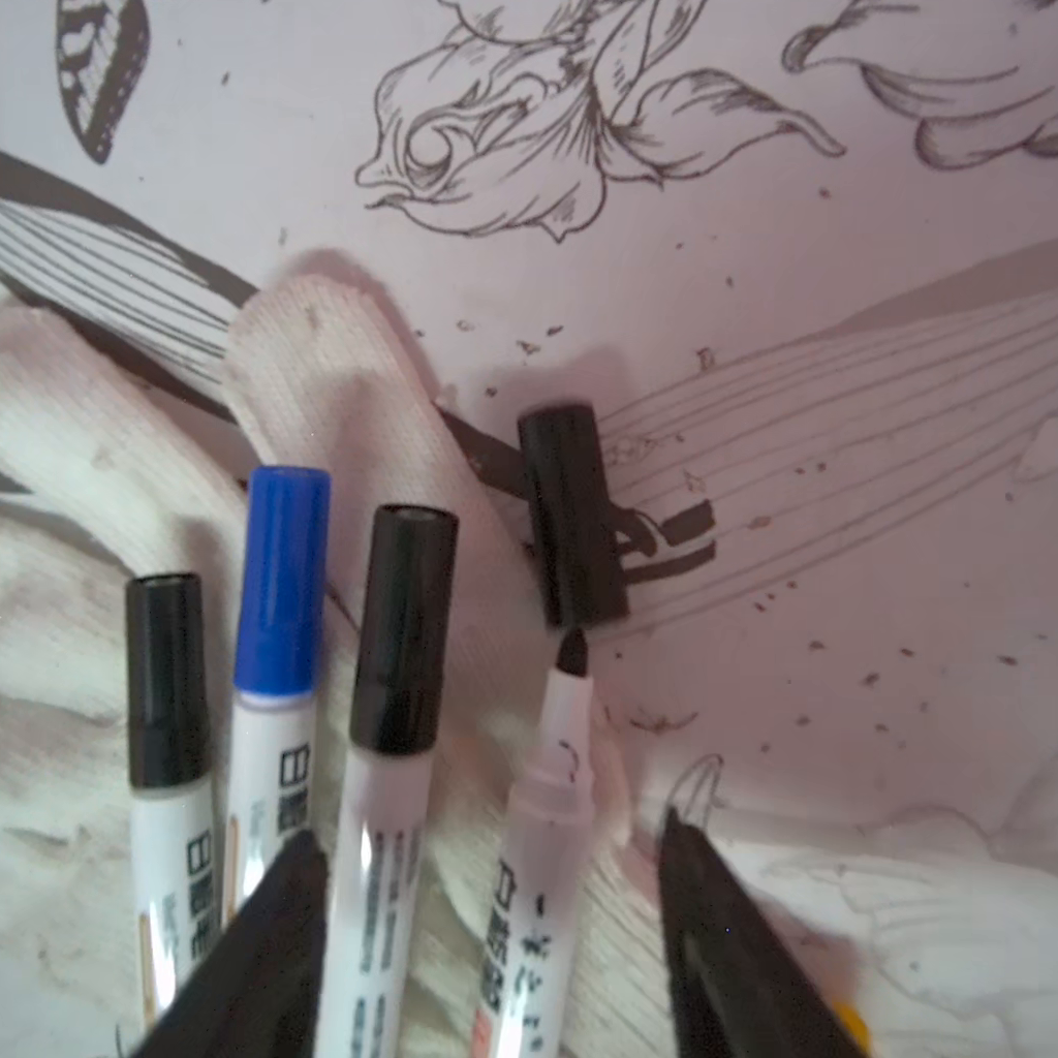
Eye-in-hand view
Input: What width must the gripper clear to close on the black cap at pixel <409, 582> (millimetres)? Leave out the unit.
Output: 13
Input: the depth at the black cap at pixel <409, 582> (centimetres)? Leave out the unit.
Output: 10.5
